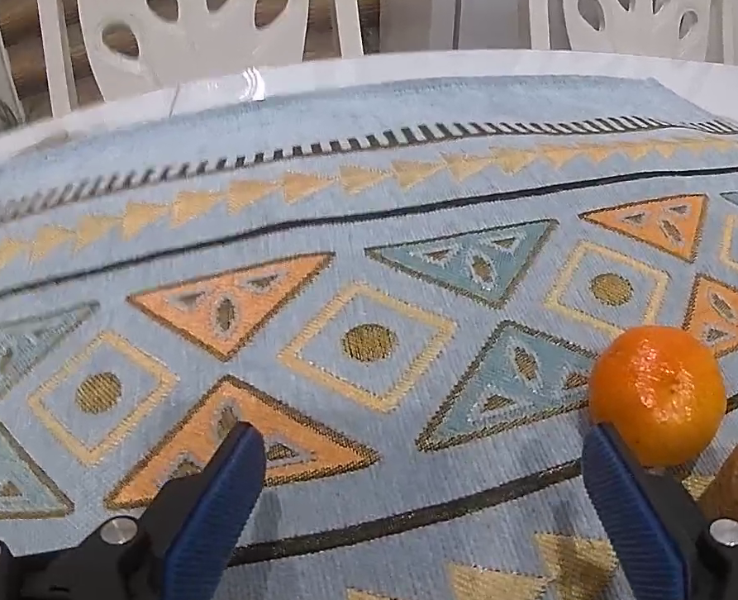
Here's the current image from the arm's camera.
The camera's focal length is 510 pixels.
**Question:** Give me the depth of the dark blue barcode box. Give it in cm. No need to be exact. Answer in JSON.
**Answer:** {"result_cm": null}

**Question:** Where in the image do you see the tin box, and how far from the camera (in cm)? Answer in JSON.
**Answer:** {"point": null, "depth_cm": null}

